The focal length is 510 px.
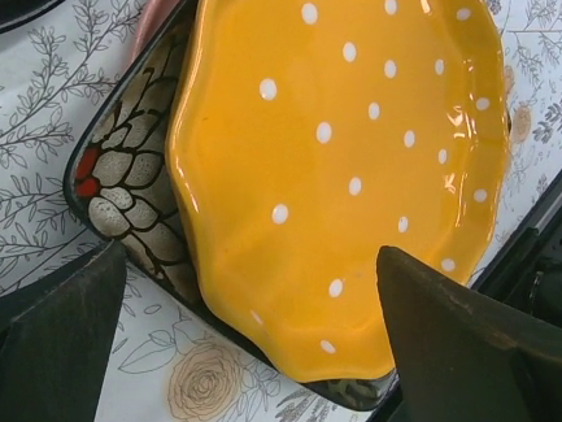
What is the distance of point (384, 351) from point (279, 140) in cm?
10.7

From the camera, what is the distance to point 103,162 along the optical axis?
0.153 metres

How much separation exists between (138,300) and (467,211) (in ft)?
0.566

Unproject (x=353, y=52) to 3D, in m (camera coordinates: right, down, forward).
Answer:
(0.030, -0.065, 0.210)

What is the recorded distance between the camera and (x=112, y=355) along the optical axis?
199 mm

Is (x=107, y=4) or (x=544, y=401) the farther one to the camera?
(x=107, y=4)

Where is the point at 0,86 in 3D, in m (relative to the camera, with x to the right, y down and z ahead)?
(-0.092, -0.041, 0.161)

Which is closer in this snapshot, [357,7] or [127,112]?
[127,112]

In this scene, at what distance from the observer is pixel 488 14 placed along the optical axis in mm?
245

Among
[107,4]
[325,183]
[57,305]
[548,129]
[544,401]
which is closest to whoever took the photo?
[544,401]

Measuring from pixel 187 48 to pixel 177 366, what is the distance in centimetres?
13.5

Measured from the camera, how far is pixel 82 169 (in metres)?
0.145

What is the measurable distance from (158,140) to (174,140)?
0.100 ft

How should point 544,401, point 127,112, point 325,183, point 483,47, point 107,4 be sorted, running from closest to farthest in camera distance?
point 544,401, point 127,112, point 107,4, point 325,183, point 483,47

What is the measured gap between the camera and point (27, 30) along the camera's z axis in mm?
164

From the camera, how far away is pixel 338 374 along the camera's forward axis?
205mm

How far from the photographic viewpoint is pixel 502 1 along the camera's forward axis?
1.142ft

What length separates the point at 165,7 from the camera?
0.182 metres

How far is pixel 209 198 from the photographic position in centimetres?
16.3

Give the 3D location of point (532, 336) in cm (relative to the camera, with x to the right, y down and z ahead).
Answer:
(4.0, 2.0, 8.3)

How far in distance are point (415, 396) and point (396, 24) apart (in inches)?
6.54

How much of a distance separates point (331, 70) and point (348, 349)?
0.381 feet

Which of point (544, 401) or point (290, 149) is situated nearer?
point (544, 401)
